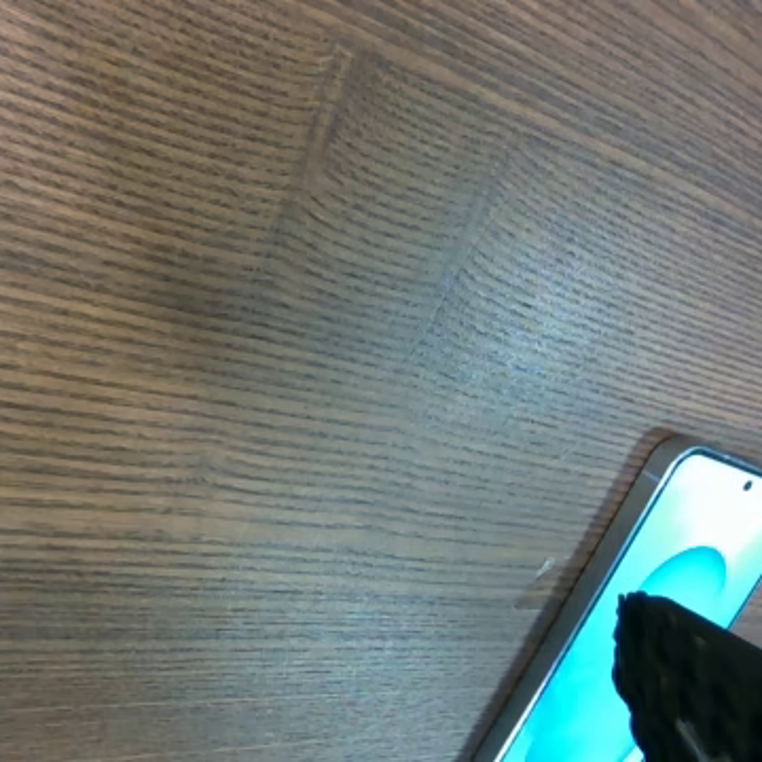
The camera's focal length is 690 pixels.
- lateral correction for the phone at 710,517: Right
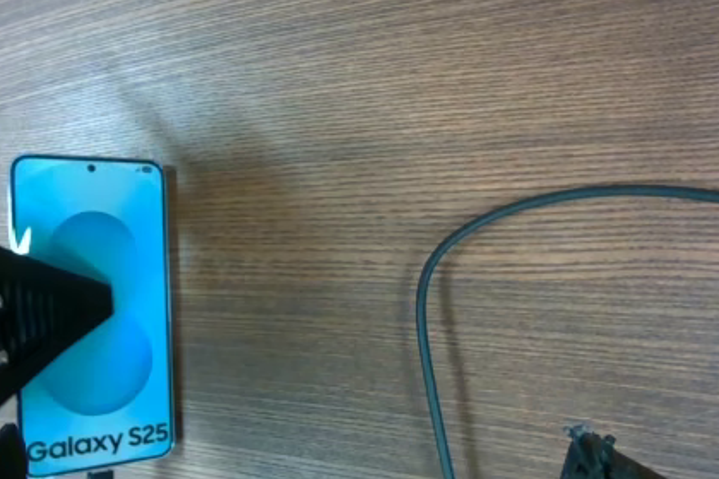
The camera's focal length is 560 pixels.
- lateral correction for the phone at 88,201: Left
